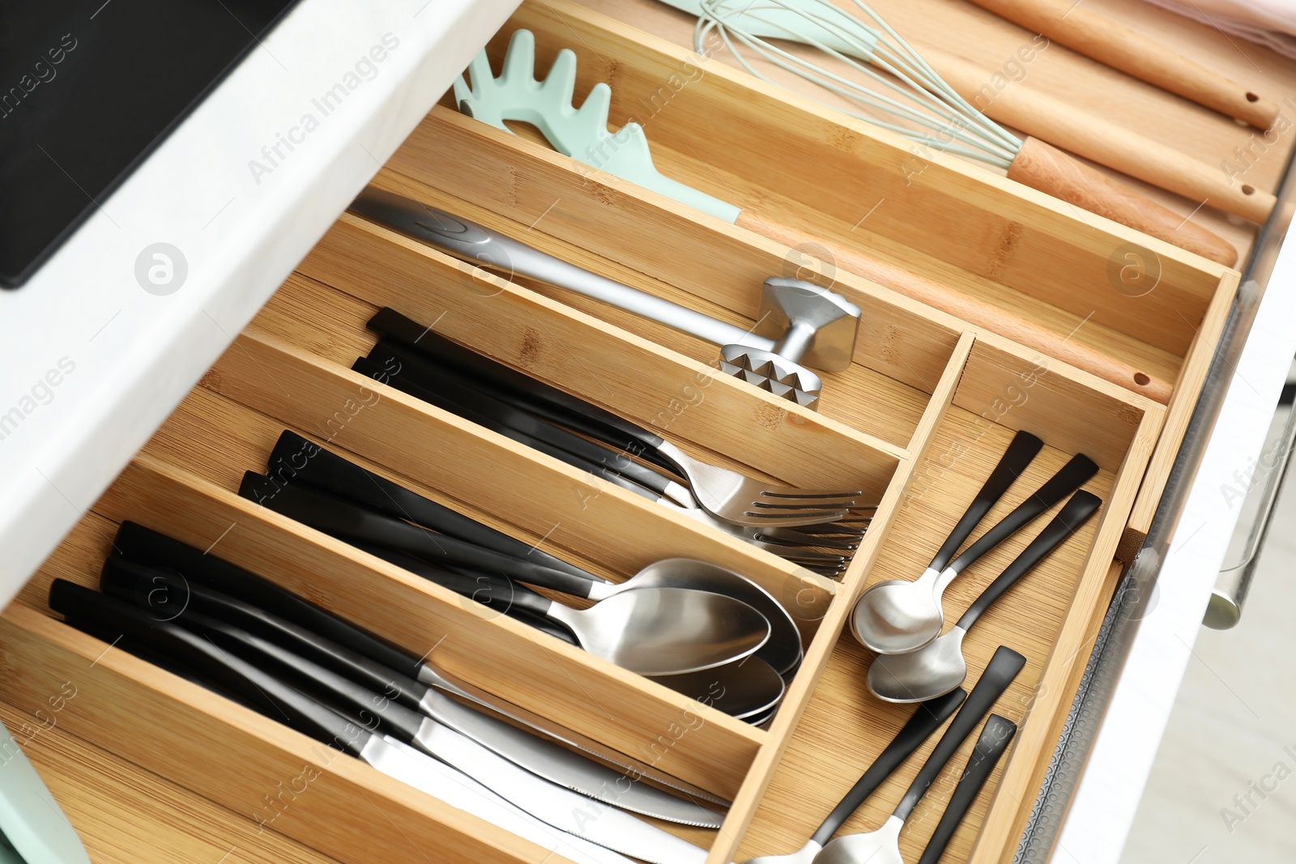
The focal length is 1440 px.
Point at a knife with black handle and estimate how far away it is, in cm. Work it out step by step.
Pixel: (356, 641)
Edge pixels: (118, 533), (725, 802)
Size in pixels = sqrt((725 - 118)^2 + (802 - 533)^2) = 664 px
Physical size: about 22.3 cm
Depth = focal length * physical size / size in pixels = 1440 * 22.3 / 664 = 48.4 cm
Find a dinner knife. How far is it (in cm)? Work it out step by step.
Pixel: (401, 691)
Edge pixels: (105, 561), (717, 825)
Size in pixels = sqrt((717 - 105)^2 + (825 - 561)^2) = 667 px
Physical size: about 22.1 cm
Depth = focal length * physical size / size in pixels = 1440 * 22.1 / 667 = 47.7 cm
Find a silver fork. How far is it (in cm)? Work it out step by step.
Pixel: (598, 425)
Edge pixels: (368, 324), (839, 518)
Size in pixels = sqrt((839 - 368)^2 + (518 - 324)^2) = 509 px
Physical size: about 19.1 cm
Depth = focal length * physical size / size in pixels = 1440 * 19.1 / 509 = 54.0 cm
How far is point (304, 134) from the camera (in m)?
0.392
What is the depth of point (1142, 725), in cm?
35.6
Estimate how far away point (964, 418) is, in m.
0.565
